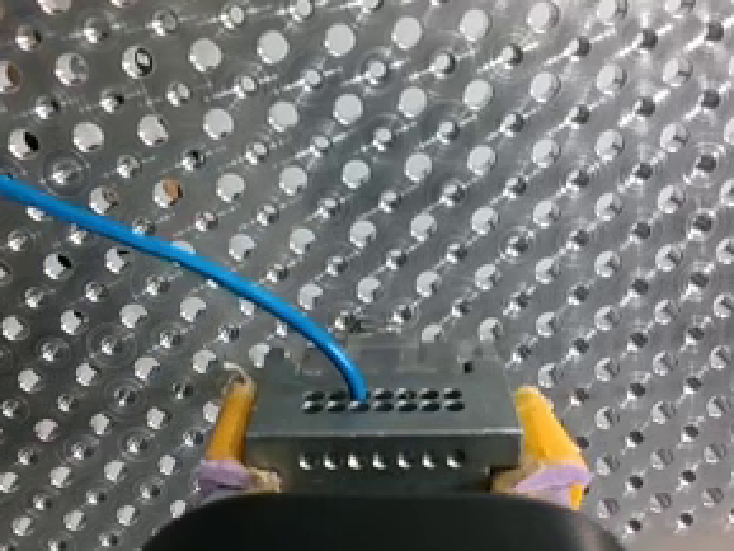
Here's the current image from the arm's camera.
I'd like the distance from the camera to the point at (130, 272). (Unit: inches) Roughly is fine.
The camera sees the point at (130, 272) at a depth of 10 in.
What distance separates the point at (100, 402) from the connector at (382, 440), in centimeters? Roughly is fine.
The distance separating the point at (100, 402) and the connector at (382, 440) is roughly 18 cm.
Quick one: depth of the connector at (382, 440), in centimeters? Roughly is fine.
The depth of the connector at (382, 440) is 12 cm.
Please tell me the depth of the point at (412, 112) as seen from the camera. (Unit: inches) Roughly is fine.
The camera sees the point at (412, 112) at a depth of 9 in.
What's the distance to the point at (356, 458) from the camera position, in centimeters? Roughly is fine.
From the viewpoint of this photo, the point at (356, 458) is 12 cm away.
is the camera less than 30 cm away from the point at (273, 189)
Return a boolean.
True
